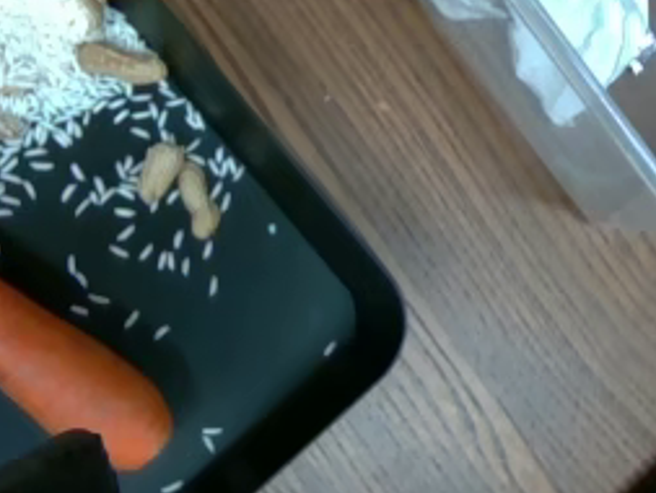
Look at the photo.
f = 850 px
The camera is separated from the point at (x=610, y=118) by 254mm.
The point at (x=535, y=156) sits 349mm from the camera.
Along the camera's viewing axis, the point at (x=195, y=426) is 326mm out.
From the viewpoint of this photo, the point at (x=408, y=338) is 339mm away.
